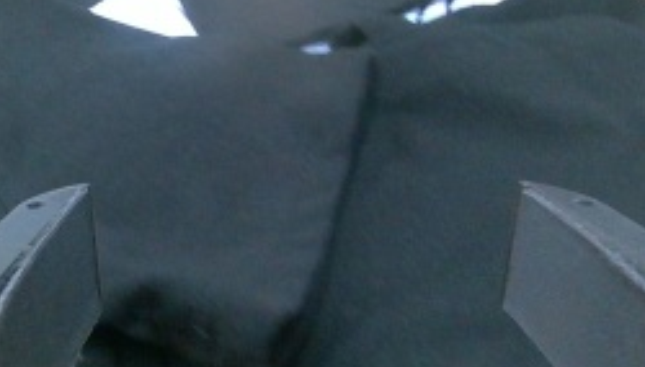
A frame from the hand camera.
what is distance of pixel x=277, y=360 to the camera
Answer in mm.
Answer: 131 millimeters
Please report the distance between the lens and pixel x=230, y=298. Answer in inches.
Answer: 5.5 inches
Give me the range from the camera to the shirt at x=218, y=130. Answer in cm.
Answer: 19.0 centimeters
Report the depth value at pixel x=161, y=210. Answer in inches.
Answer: 6.6 inches
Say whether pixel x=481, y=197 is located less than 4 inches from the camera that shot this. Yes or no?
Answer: no
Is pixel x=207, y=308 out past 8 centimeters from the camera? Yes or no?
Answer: yes
